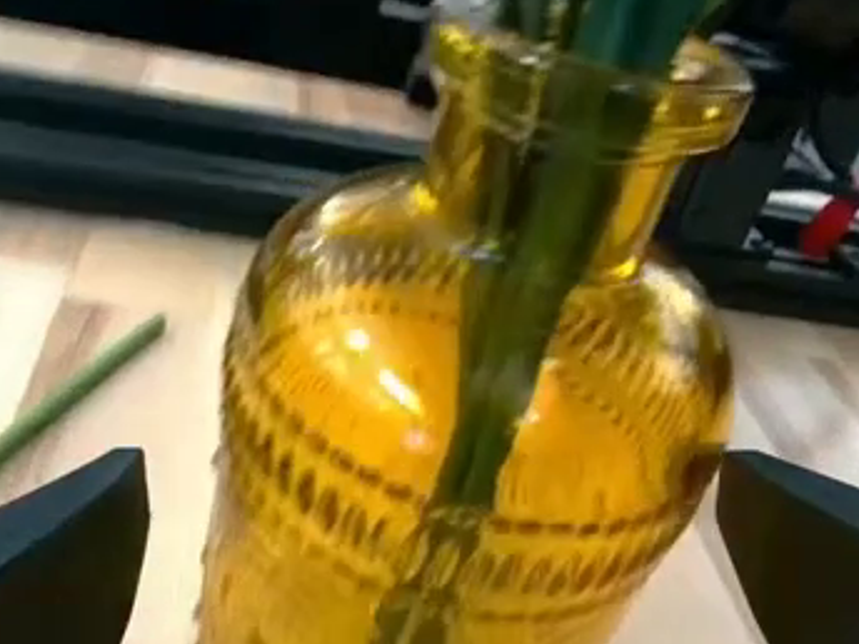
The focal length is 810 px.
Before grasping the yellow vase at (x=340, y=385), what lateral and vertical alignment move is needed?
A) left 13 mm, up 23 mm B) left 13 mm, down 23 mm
A) left 13 mm, up 23 mm
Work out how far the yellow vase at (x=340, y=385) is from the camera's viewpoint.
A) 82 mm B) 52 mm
A) 82 mm
